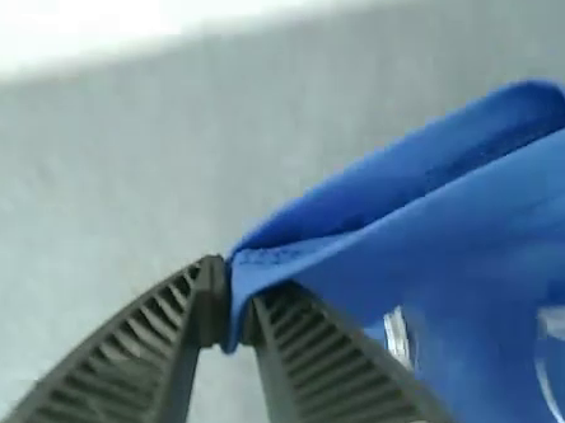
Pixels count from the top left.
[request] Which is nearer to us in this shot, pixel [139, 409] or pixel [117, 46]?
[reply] pixel [139, 409]
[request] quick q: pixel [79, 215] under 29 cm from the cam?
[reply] no
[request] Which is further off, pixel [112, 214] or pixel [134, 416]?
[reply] pixel [112, 214]
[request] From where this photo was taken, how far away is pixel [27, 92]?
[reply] 46.4 cm
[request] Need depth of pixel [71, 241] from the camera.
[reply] 41.0 cm
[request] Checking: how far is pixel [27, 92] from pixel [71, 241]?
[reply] 14.5 cm
